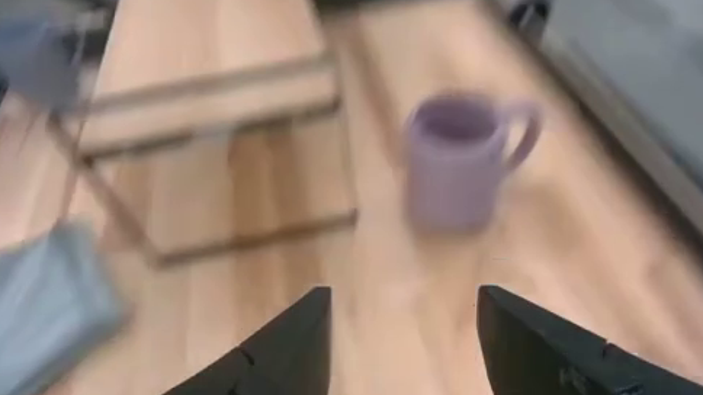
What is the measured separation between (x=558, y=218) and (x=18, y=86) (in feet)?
2.219

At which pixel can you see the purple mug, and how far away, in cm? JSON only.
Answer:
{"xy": [453, 154], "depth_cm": 37.9}

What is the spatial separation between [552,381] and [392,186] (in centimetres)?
43.1

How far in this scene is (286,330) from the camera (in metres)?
0.080

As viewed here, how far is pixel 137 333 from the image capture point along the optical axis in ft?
1.351

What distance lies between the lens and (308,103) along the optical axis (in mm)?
362

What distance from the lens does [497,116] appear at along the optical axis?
397 millimetres

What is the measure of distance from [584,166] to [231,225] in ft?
1.226

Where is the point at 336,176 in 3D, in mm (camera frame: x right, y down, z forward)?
(-16, -22, 517)

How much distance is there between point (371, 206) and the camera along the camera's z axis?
0.484m

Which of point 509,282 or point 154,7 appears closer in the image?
point 509,282

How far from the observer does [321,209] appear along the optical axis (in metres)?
0.487

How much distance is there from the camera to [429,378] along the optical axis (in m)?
0.361

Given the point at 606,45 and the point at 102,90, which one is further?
the point at 606,45

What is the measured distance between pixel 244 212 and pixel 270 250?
6.0 centimetres

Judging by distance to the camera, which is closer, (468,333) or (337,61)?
(468,333)

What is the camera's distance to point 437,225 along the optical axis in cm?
44.2

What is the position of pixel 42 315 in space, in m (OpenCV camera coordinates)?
(-0.270, 0.104, 0.409)
